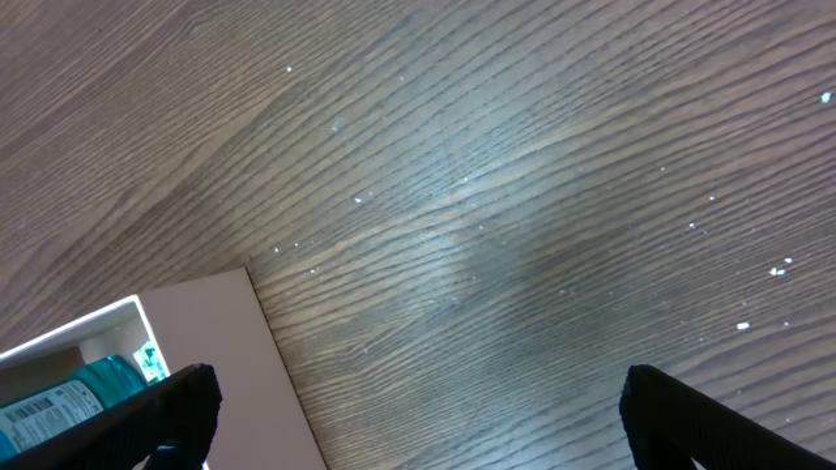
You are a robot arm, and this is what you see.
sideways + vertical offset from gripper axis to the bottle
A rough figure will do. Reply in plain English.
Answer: The sideways and vertical offset from the gripper's axis to the bottle is 26cm left and 16cm down.
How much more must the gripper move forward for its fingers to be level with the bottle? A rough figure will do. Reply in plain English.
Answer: The approach-axis offset between the TCP and the bottle is 14cm.
